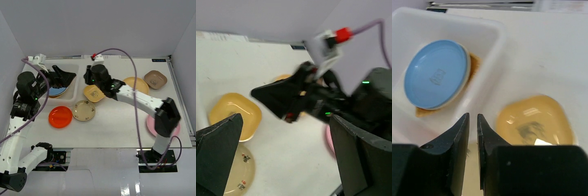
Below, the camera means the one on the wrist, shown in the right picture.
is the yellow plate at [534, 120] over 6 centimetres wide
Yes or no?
yes

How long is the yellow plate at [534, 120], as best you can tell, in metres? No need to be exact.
0.14 metres, roughly.

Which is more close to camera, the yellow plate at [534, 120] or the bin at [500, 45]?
The bin is closer.

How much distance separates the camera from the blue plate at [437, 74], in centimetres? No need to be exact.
40 centimetres, roughly.

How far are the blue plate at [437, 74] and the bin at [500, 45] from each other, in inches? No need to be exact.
Estimated: 7 inches.

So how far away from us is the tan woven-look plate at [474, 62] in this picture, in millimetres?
Approximately 369 millimetres.

